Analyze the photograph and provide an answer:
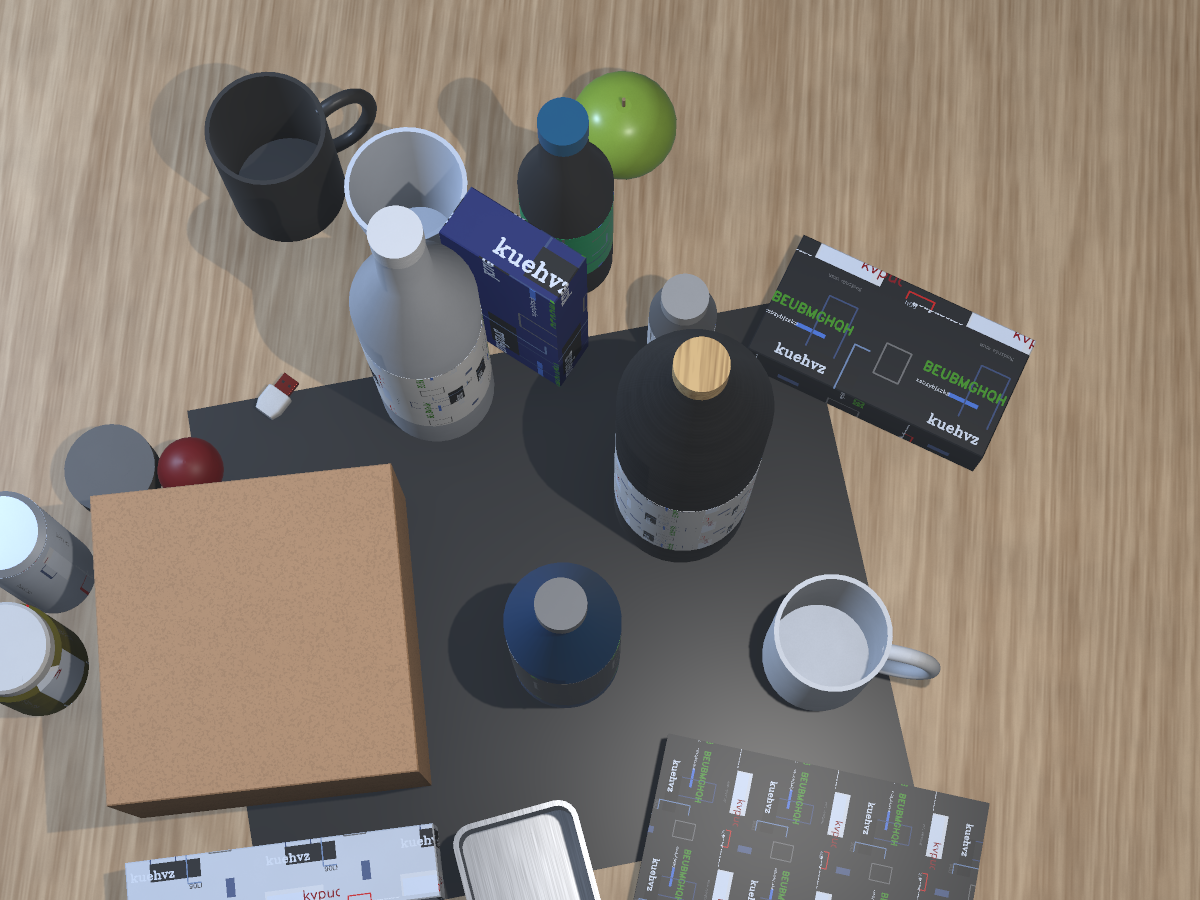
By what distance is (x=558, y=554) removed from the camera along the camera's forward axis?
1.373m

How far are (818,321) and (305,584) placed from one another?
0.378m

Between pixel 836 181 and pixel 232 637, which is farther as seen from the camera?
pixel 836 181

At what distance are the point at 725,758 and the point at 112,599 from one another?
39.2cm

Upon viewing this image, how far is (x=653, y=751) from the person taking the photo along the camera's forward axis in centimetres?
134.2

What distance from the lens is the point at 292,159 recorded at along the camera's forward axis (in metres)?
1.437

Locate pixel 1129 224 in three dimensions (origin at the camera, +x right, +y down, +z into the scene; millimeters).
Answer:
(363, -155, 1430)

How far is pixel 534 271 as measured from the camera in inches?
48.46

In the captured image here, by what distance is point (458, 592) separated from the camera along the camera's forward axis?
4.485 feet

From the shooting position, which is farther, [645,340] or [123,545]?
[645,340]

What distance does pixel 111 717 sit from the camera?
4.095 feet

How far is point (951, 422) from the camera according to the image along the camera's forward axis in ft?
4.444

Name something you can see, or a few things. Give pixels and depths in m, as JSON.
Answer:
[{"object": "bottle", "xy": [421, 329], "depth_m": 1.190}, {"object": "ball", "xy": [190, 463], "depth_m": 1.345}]

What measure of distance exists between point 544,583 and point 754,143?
418 millimetres

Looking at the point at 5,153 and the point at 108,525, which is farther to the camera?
the point at 5,153

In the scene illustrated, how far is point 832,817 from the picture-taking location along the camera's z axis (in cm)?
130.5

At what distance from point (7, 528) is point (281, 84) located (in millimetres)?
338

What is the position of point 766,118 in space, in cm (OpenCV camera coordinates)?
(11.6, -23.0, 144.9)
